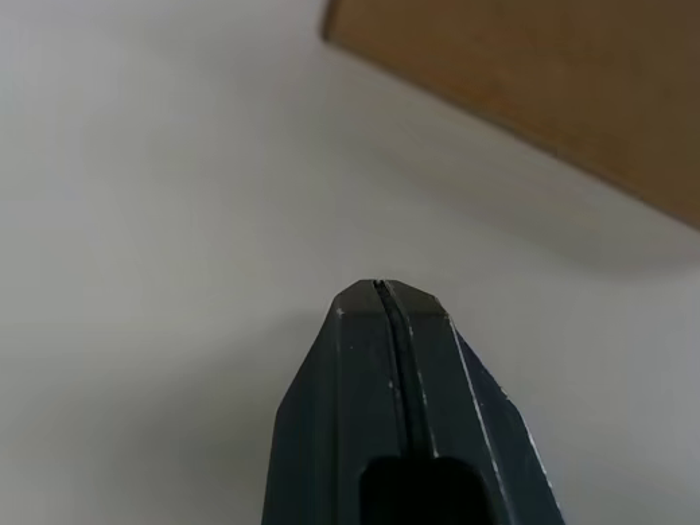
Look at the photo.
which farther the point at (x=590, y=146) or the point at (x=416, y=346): point at (x=590, y=146)
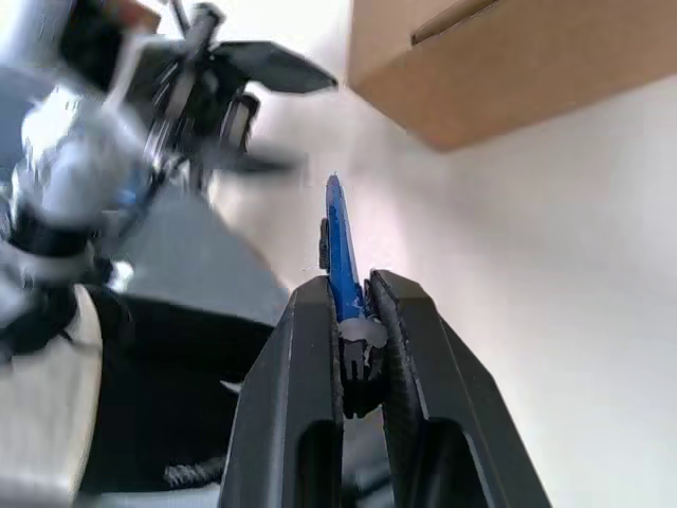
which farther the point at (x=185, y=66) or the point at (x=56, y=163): point at (x=56, y=163)
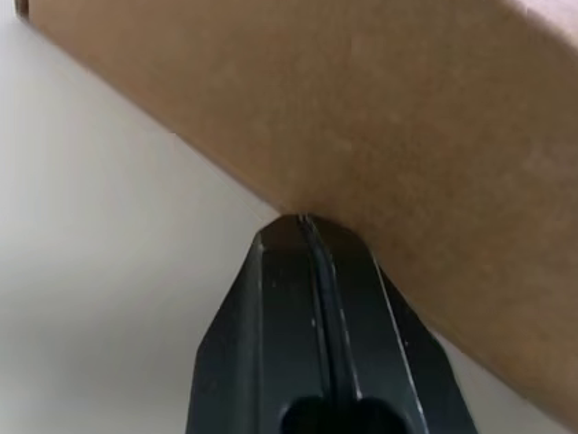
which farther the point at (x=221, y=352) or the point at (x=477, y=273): point at (x=477, y=273)
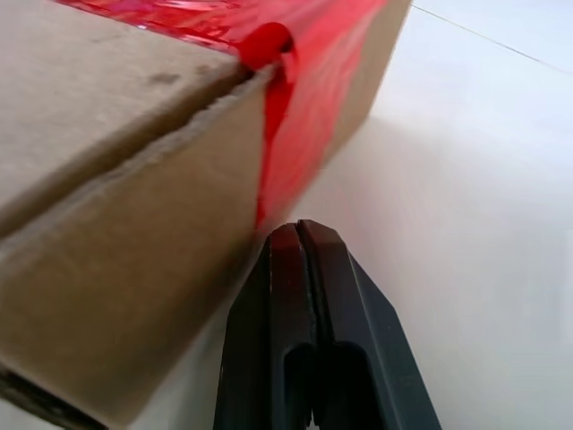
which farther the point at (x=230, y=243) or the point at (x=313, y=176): point at (x=313, y=176)
